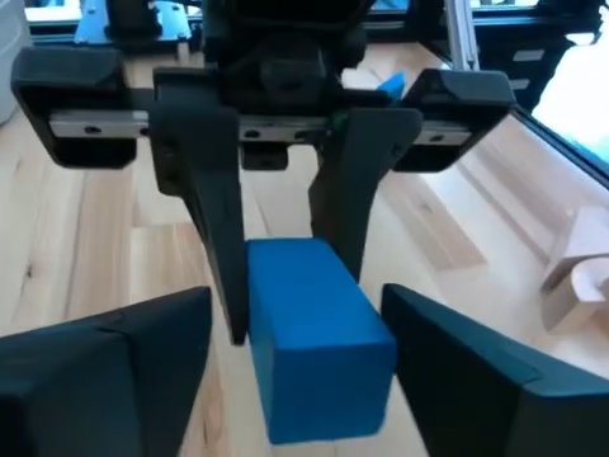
- Quick one: lateral offset from the jaws to the blue block located at (322, 340)?
- Right 0.5 cm.
